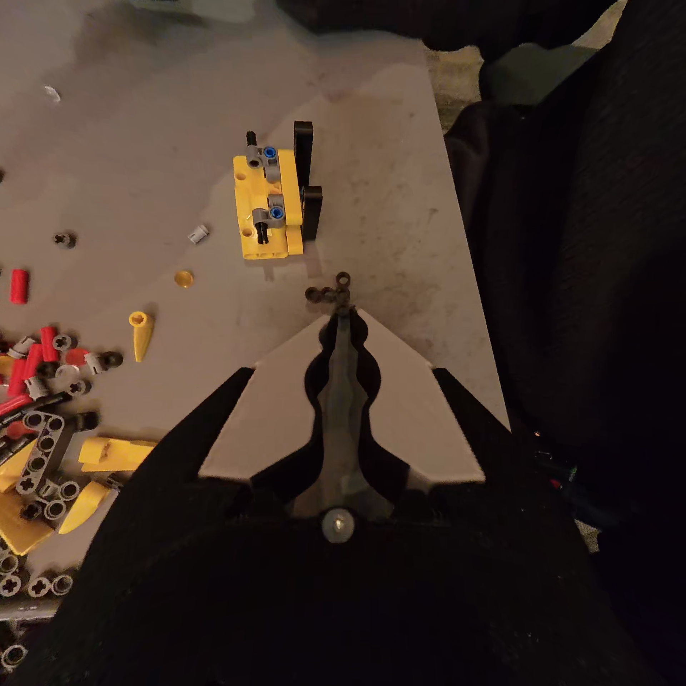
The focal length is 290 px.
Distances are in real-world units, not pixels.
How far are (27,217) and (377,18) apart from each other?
0.232 m

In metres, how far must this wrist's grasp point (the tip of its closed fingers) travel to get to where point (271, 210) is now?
0.061

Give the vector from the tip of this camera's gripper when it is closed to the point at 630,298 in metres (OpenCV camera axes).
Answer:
(0.166, -0.012, 0.014)

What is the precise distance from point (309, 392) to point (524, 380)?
20.9cm

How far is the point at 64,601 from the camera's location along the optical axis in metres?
0.046

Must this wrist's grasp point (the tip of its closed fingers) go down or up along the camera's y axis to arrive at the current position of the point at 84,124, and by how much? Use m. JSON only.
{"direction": "up", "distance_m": 0.100}

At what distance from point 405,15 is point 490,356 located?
0.733ft

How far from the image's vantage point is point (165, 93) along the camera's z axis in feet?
0.528

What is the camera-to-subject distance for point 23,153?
0.143 m

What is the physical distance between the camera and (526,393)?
23.4 centimetres

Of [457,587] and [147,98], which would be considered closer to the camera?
[457,587]

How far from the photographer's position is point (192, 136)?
0.160 metres

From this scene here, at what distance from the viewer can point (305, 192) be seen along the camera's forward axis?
0.405 feet

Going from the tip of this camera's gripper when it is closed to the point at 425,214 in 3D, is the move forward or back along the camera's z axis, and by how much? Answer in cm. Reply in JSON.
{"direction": "forward", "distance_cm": 2.6}

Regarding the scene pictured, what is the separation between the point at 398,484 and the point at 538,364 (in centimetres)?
20.0

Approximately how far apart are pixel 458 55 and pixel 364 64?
144.8 cm

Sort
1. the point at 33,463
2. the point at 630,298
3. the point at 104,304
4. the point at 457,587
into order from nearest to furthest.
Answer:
the point at 457,587
the point at 33,463
the point at 104,304
the point at 630,298

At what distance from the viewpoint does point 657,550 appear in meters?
0.166

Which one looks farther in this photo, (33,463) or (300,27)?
(300,27)

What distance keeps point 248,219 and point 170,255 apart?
1.73 inches

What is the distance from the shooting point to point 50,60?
152 millimetres

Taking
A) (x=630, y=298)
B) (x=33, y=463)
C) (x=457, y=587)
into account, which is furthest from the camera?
(x=630, y=298)

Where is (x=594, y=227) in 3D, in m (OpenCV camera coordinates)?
(0.148, -0.068, 0.169)

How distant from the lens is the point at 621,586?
16.7cm

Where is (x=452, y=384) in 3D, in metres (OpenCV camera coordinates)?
(0.034, 0.013, 0.090)

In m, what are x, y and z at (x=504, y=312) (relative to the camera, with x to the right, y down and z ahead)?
(0.122, -0.023, 0.217)

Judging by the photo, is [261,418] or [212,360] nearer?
[261,418]
